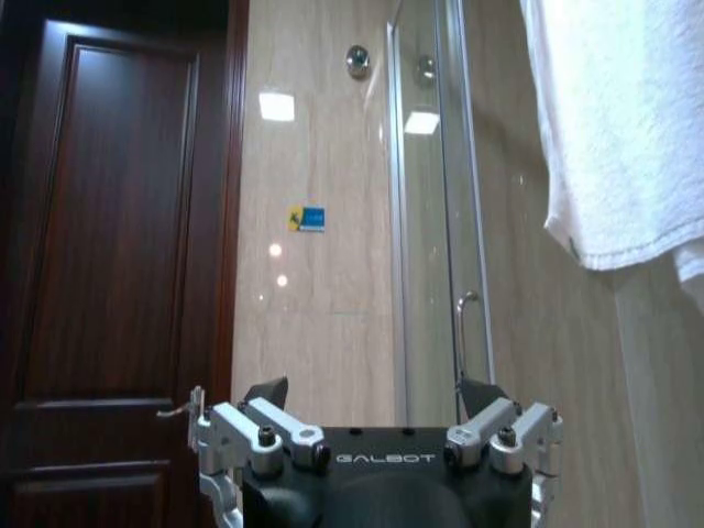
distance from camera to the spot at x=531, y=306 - 1258 mm
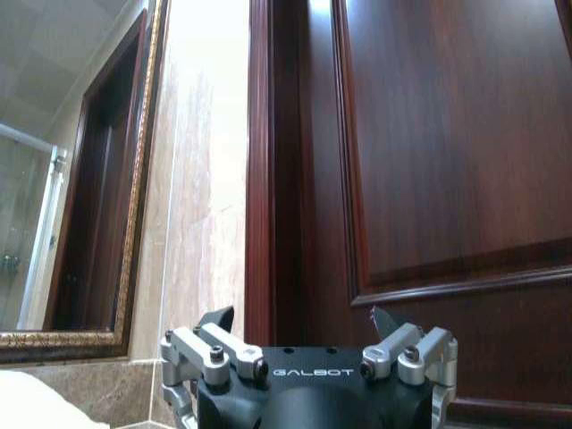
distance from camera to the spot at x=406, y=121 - 586 mm
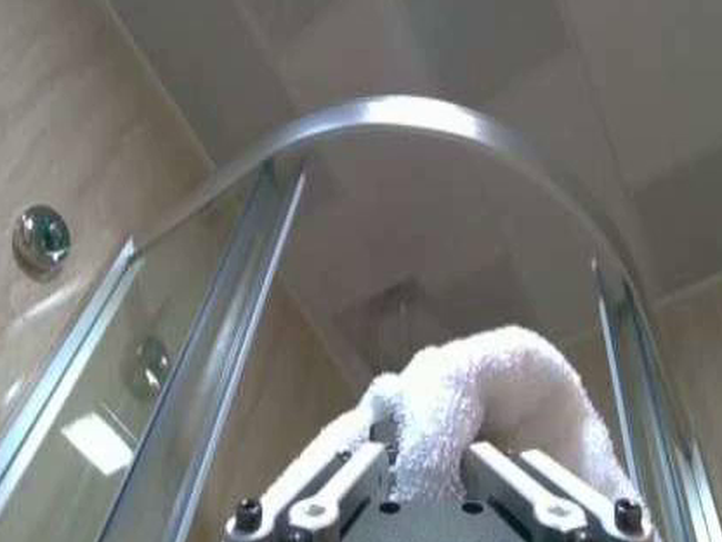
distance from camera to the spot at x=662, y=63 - 1144 mm
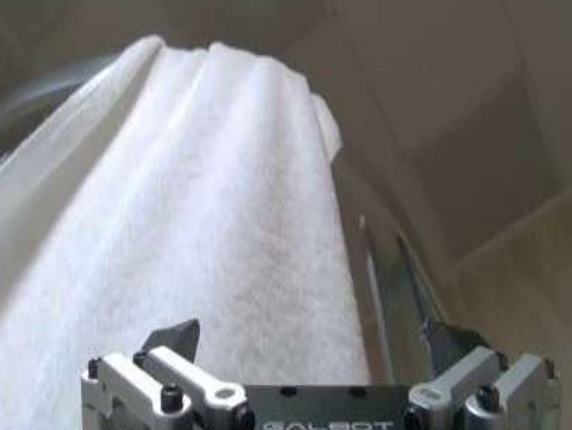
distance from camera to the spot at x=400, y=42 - 988 mm
